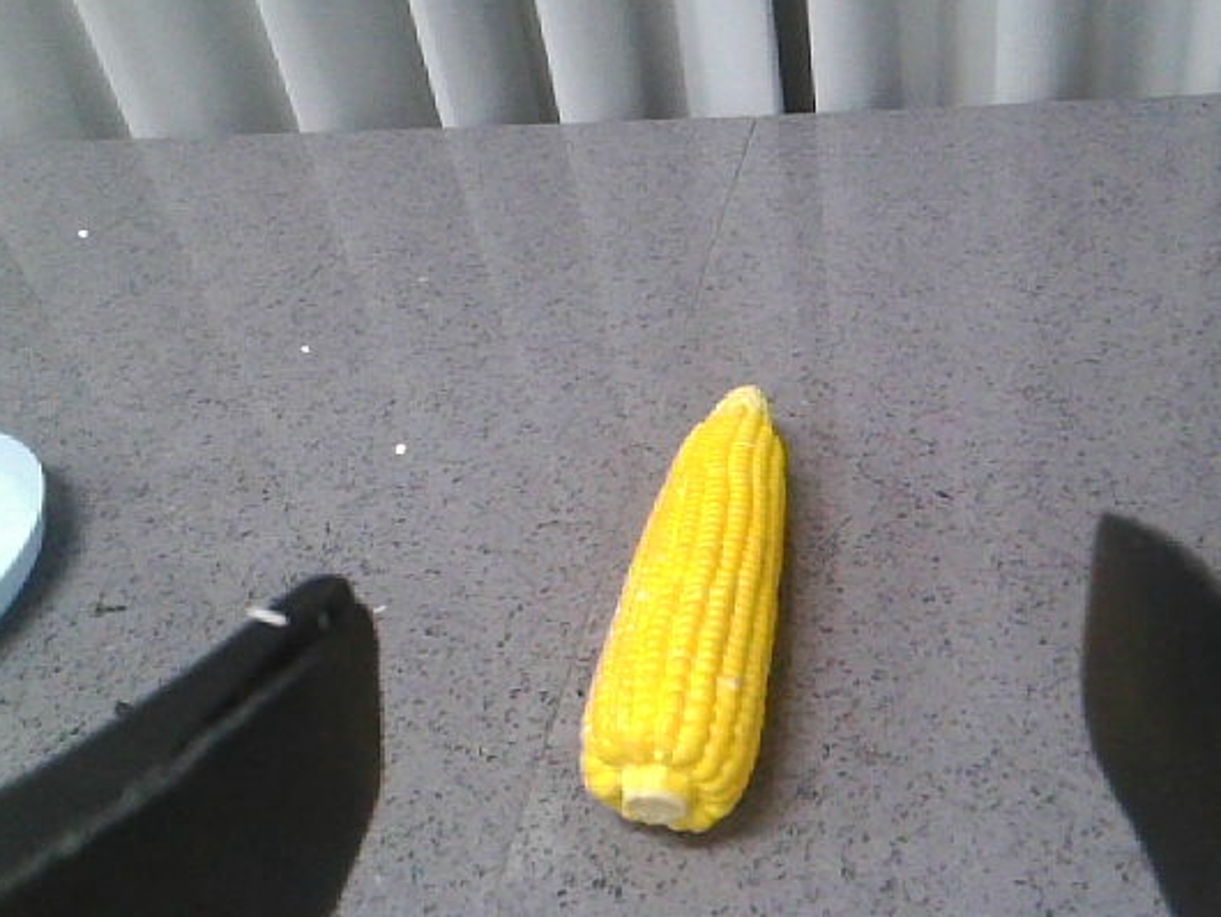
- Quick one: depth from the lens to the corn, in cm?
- Approximately 31.0 centimeters.
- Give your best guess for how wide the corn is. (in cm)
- Best guess: 4.8 centimeters.
